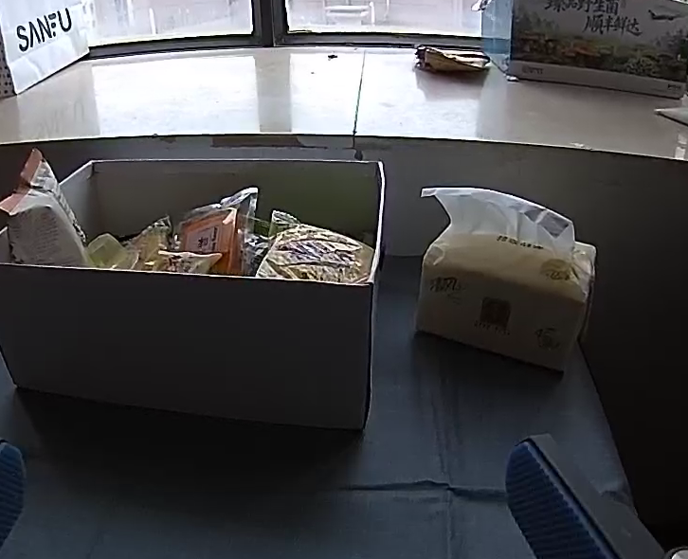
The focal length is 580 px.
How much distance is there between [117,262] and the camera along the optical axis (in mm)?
454

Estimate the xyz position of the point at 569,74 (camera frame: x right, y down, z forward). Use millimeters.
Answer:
(340, -297, 781)

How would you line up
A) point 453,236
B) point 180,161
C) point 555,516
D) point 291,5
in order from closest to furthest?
point 555,516 → point 453,236 → point 180,161 → point 291,5

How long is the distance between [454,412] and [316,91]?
0.456 metres

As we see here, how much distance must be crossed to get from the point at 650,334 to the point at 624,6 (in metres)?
0.469

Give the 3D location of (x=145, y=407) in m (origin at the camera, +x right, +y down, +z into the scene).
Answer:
(-0.146, 0.096, 0.409)

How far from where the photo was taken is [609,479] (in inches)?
13.92

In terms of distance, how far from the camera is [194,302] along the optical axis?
35.3 cm

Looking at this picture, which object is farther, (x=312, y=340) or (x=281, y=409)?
(x=281, y=409)

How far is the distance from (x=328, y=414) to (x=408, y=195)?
26.4 cm

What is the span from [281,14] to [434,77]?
392mm

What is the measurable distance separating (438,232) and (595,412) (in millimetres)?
253

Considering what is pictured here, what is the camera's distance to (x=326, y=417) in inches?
15.50

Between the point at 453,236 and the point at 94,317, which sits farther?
the point at 453,236

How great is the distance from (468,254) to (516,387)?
0.362 feet

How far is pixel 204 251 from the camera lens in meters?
0.449

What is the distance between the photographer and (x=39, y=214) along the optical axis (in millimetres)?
384

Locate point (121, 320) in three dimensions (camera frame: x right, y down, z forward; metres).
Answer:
(-0.147, 0.028, 0.367)

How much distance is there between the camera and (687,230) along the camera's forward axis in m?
0.560

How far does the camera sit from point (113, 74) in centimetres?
85.6

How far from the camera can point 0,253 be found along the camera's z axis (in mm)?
390

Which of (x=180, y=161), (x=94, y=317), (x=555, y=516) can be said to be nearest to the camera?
(x=555, y=516)

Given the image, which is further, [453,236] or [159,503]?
[453,236]
